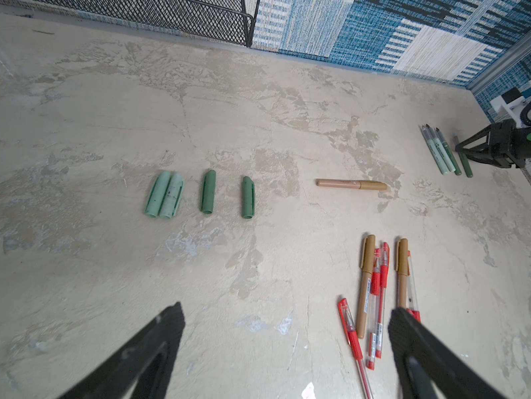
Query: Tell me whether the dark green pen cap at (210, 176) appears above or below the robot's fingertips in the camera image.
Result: above
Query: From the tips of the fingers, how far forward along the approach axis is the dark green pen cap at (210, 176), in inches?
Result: roughly 8.9 in
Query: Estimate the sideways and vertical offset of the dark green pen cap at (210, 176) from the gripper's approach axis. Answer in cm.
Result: left by 10.0 cm, down by 3.2 cm
